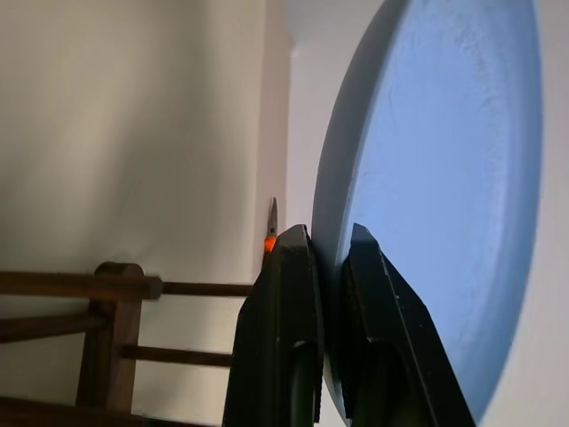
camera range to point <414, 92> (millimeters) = 126
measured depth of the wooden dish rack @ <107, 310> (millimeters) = 181
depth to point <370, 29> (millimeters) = 86
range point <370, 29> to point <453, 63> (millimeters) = 78
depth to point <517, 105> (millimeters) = 187
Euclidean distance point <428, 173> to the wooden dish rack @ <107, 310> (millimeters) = 170
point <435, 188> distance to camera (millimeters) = 152
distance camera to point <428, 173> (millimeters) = 145
